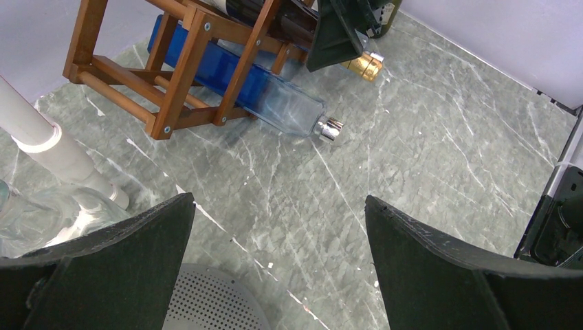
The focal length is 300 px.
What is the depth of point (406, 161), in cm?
48.2
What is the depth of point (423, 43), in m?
0.615
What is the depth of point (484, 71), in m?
0.596
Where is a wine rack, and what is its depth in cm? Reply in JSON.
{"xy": [91, 70], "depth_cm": 31.1}
